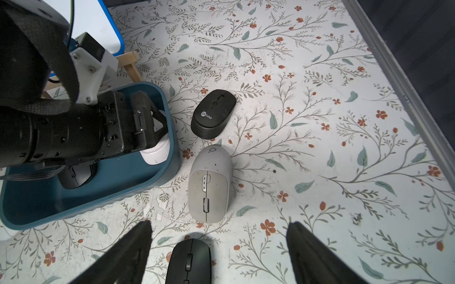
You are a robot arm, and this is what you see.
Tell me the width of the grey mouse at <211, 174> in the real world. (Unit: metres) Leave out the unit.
0.060
